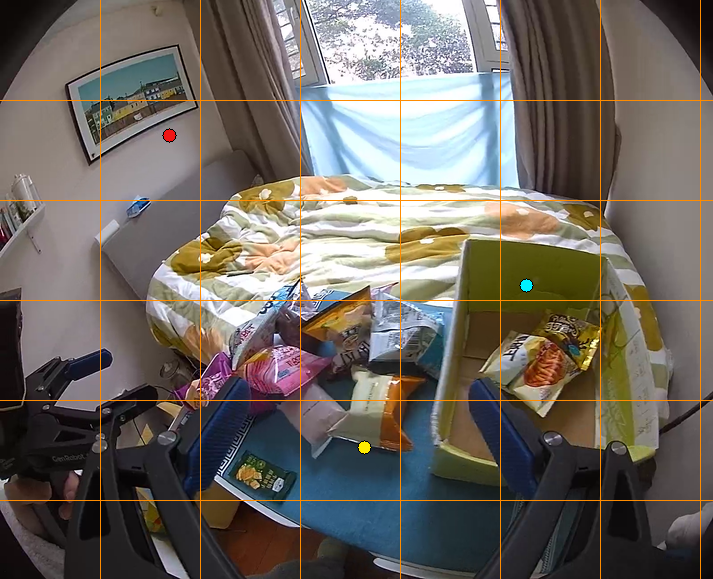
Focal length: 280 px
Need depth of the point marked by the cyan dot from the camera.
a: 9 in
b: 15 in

b

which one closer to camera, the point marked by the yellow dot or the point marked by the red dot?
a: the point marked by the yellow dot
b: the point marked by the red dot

a

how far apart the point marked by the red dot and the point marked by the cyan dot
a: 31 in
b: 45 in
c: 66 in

c

